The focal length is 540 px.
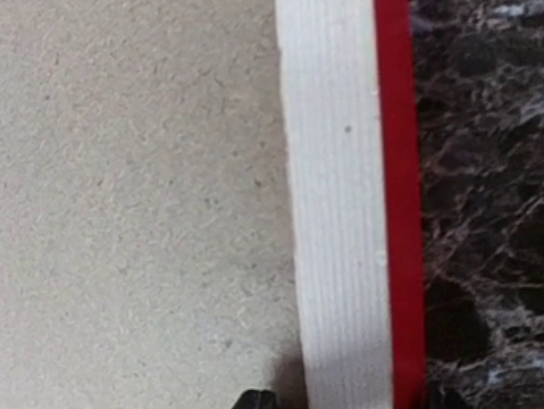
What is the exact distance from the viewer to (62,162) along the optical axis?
0.121 m

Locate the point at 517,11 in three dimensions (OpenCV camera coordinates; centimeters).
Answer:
(4.0, -3.1, 7.8)

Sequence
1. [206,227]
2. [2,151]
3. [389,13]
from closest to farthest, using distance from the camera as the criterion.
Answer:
[389,13] → [206,227] → [2,151]

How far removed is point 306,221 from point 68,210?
2.57 inches

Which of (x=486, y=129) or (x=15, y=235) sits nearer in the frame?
(x=486, y=129)

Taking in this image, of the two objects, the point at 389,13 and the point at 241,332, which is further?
the point at 241,332

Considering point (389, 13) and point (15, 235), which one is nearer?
point (389, 13)

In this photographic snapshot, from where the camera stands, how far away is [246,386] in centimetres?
10.9

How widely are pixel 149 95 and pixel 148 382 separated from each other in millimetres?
66

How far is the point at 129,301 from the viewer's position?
0.119 m

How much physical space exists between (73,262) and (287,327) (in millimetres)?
57

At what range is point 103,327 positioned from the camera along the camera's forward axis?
12.5cm

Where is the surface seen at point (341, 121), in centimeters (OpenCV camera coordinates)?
(1.0, -1.2, 7.8)

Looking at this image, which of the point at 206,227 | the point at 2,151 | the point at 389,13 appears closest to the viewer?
the point at 389,13

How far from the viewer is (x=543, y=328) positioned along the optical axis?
0.087 metres

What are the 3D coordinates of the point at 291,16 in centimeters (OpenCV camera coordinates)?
(0.3, -2.8, 7.9)

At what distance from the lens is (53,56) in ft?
0.383

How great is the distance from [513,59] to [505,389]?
6.1cm

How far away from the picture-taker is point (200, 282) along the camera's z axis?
0.355ft

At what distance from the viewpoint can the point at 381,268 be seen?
0.080 meters

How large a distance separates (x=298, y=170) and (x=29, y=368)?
0.113 m

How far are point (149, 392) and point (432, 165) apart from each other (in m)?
0.083

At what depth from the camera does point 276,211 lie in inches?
3.83
